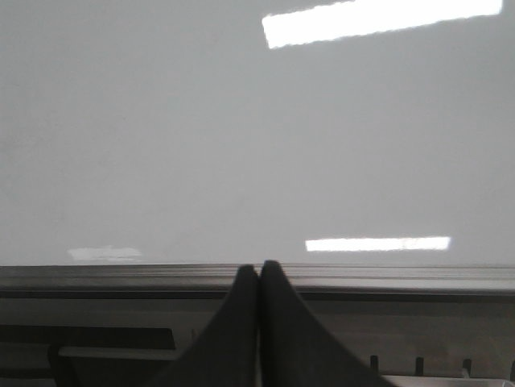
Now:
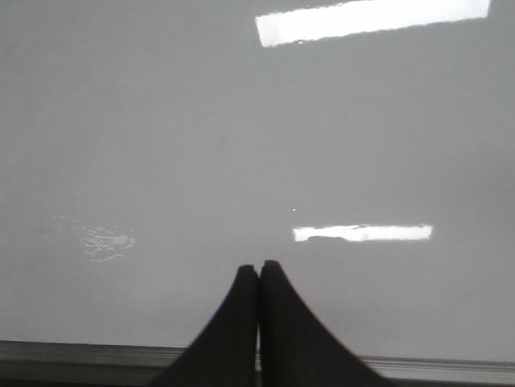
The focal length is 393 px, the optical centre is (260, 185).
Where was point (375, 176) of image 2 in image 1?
[388, 62]
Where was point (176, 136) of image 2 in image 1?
[162, 34]
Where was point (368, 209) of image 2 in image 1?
[380, 98]
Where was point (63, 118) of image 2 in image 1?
[41, 24]
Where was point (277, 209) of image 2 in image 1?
[274, 105]
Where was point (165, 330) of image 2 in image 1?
[145, 246]
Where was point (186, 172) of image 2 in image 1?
[172, 72]
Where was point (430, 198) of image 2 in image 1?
[453, 81]
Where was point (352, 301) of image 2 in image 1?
[363, 202]
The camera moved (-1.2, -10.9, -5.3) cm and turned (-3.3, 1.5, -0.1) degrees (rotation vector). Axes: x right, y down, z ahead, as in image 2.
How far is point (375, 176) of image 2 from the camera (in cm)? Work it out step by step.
In image 1: (388, 62)
Lens distortion: small
Corrected for the turn = (388, 62) rotated by (3.3, -1.5, 0.1) degrees = (379, 38)
Parallax in y = 38 - 176 = -138 px
Pixels from centre = 38 - 185 = -147 px
Depth = (focal length * move down - pixels from centre * move ahead) / parallax = (393 * (-10.9) - (-147) * (-5.3)) / (-138) = (-4283.7 - 779.1) / (-138) = -5062.8 / (-138) = 36.7 cm
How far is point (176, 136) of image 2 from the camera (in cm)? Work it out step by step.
In image 1: (162, 34)
Lens distortion: small
Corrected for the turn = (162, 34) rotated by (3.3, -1.5, 0.1) degrees = (149, 6)
Parallax in y = 6 - 136 = -130 px
Pixels from centre = 6 - 185 = -179 px
Depth = (focal length * move down - pixels from centre * move ahead) / parallax = (393 * (-10.9) - (-179) * (-5.3)) / (-130) = (-4283.7 - 948.7) / (-130) = -5232.4 / (-130) = 40.2 cm
